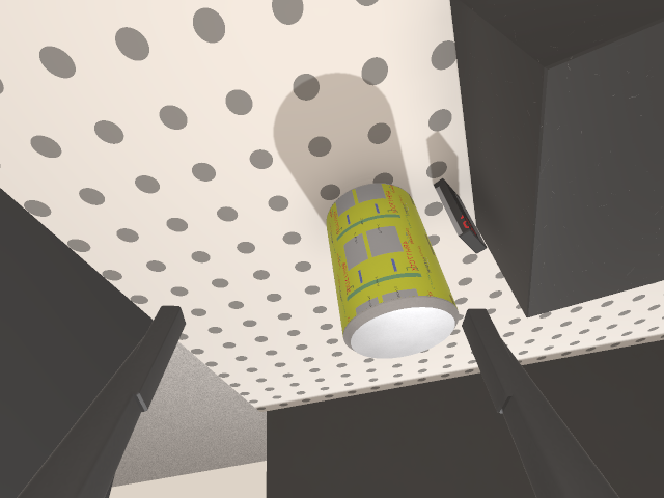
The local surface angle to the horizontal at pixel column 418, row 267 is 90°.
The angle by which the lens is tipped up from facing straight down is 49°.
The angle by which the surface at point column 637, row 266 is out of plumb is 90°.
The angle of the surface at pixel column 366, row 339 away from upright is 90°.
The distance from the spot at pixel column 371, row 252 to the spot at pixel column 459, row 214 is 7.3 centimetres.
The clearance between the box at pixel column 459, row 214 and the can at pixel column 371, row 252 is 1.9 centimetres.
